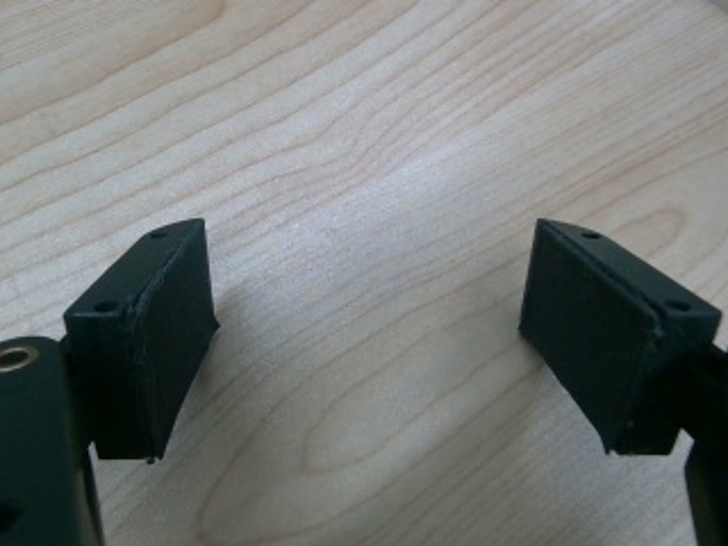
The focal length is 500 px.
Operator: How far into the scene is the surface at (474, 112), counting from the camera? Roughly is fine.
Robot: ~13 centimeters
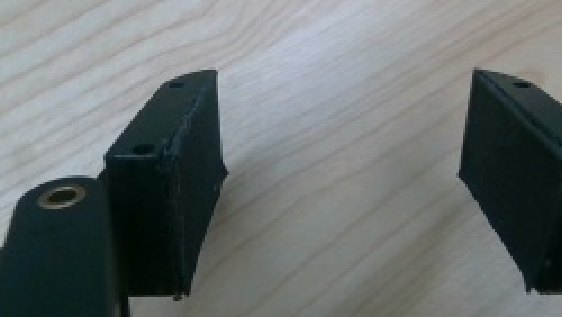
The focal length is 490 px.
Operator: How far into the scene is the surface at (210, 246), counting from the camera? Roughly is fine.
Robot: ~11 centimeters
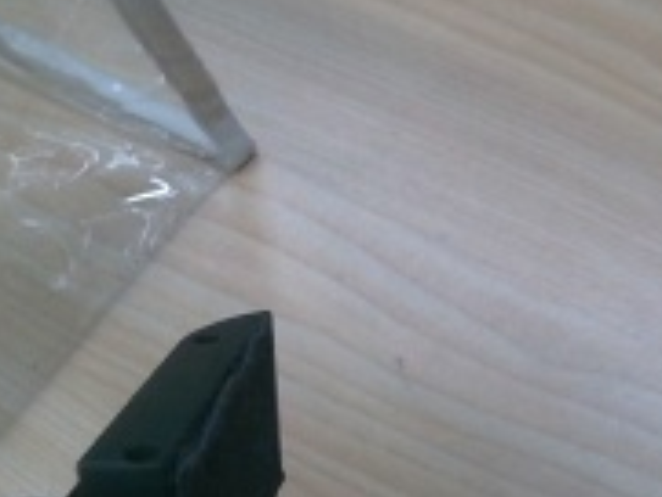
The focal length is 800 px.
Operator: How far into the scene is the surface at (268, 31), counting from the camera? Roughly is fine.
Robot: ~28 centimeters
